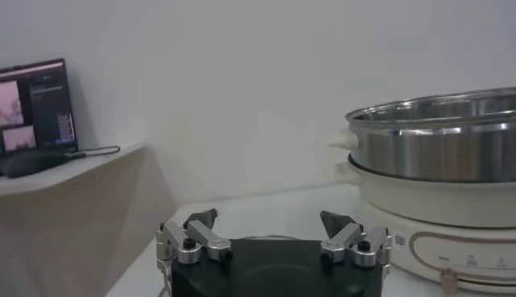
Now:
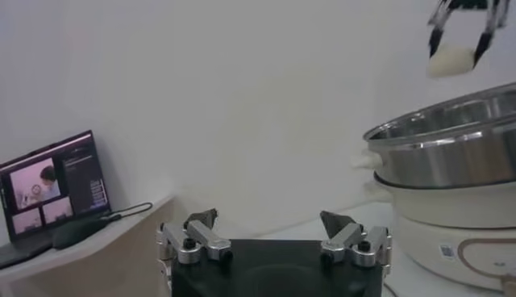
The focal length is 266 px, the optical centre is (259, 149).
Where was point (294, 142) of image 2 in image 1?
[278, 111]
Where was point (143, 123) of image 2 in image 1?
[122, 61]
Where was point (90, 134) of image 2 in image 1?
[62, 63]
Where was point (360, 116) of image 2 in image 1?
[349, 97]
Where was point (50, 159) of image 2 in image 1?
[14, 82]
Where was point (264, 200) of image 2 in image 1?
[237, 164]
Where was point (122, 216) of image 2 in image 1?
[86, 155]
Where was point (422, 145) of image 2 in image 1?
[400, 132]
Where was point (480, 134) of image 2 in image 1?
[458, 130]
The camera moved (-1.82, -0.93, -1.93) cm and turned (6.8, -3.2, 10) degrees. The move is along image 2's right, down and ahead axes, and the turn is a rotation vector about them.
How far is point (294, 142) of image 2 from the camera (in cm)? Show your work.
In image 1: (278, 111)
Lens distortion: small
With the camera's turn undone = (278, 111) rotated by (-6.8, 3.2, -10) degrees = (289, 139)
Parallax in x = 289 - 294 = -5 px, too small to triangulate
Depth ~ 74.2 cm
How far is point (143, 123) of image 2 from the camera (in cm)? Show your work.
In image 1: (122, 61)
Lens distortion: small
With the camera's turn undone = (122, 61) rotated by (-6.8, 3.2, -10) degrees = (134, 119)
Parallax in x = 134 - 143 = -9 px, too small to triangulate
Depth ~ 79.5 cm
